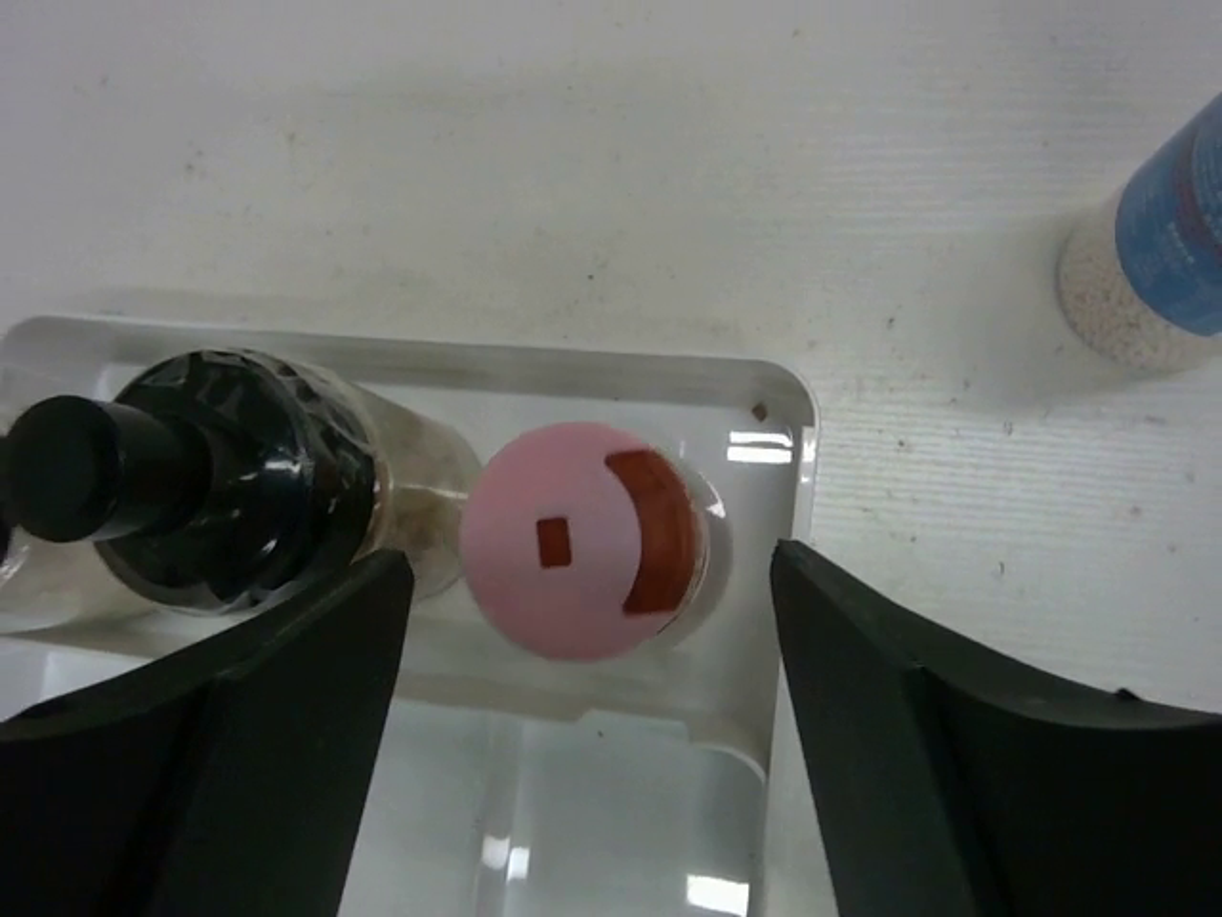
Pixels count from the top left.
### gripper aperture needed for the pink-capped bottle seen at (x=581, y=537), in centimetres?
4.7

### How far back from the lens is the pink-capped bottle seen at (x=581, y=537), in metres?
0.143

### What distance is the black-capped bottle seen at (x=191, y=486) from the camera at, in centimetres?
13.9

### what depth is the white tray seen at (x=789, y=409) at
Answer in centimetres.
23.3

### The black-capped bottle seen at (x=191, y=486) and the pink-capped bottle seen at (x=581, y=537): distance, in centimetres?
7.3

